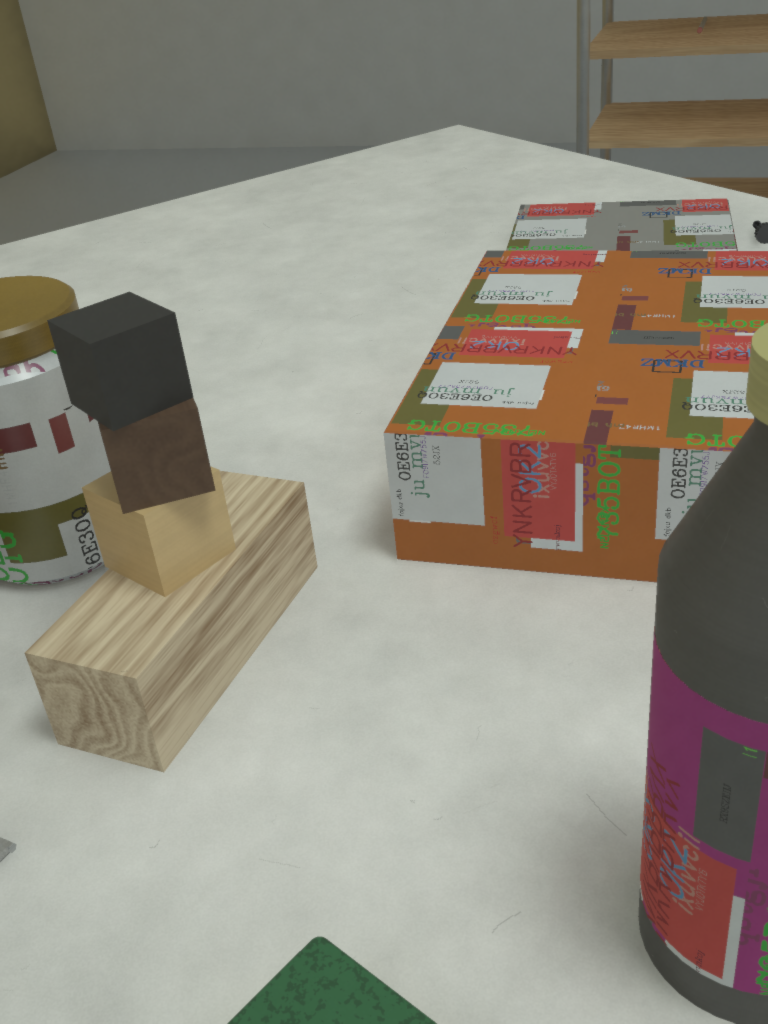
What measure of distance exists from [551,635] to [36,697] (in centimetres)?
20.5

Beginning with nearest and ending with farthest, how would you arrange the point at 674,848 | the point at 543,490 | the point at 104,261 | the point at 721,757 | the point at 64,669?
the point at 721,757
the point at 674,848
the point at 64,669
the point at 543,490
the point at 104,261

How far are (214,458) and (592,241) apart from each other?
34.6 centimetres

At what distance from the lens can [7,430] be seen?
43.1 centimetres

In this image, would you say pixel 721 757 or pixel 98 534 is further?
pixel 98 534

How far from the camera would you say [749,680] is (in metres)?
0.217

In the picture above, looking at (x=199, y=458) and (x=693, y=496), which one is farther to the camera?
(x=693, y=496)

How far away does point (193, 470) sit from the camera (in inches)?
14.57

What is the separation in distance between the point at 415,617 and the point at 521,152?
0.713 m

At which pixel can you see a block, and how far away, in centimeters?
[176,645], 37.1 centimeters

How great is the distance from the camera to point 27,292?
1.483 feet

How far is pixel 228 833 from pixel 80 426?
19.2cm

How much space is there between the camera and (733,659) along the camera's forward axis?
0.217 metres

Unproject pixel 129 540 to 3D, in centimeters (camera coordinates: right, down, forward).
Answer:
(-9.3, 1.0, 38.4)

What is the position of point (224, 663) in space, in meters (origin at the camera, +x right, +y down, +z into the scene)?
(-0.061, 0.058, 0.404)

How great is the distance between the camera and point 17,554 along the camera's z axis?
0.464 metres

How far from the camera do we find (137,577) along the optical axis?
394 millimetres

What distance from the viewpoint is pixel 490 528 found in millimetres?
446
